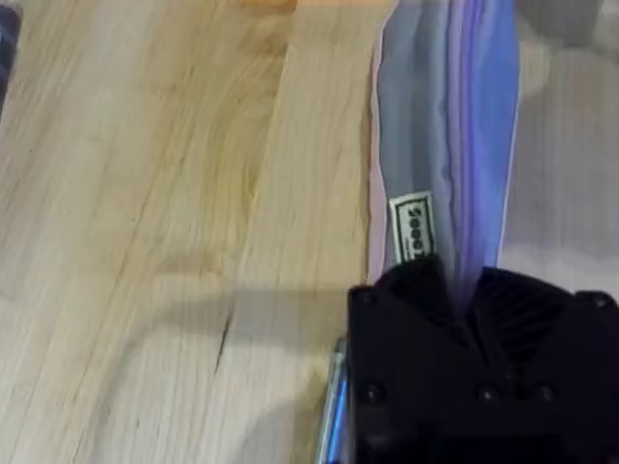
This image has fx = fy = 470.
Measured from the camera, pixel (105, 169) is 29.0 centimetres away.
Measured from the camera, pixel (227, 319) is 26.1 centimetres away.
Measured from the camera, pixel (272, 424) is 24.4 centimetres away.
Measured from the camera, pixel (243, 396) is 24.9 centimetres away.
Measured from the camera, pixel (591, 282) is 25.6 centimetres away.
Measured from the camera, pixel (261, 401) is 24.7 centimetres away.
